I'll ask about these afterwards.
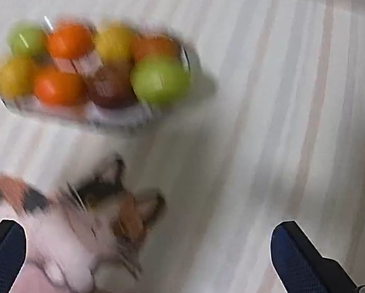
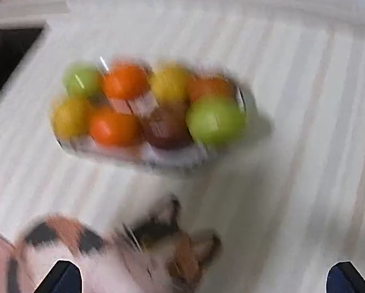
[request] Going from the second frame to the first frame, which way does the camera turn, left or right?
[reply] Right
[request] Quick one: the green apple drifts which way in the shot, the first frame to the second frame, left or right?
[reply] Right
